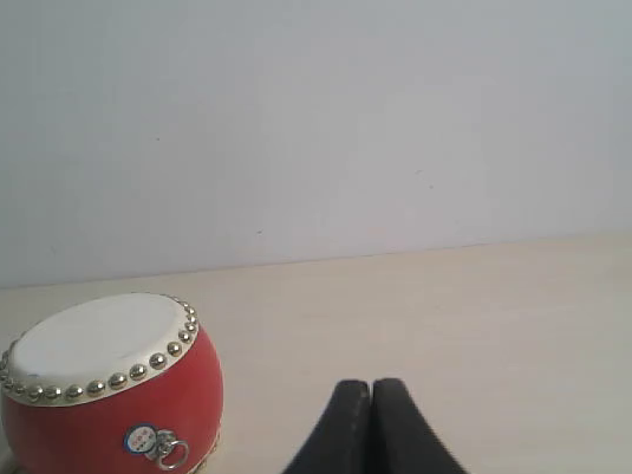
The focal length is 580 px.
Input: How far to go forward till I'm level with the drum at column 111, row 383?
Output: Roughly 19.4 cm ahead of the tips.
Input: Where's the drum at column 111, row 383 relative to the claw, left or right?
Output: Going by the photo, left.
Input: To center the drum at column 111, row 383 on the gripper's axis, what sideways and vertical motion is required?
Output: It's 14.6 cm left and 11.1 cm down in the gripper's frame.
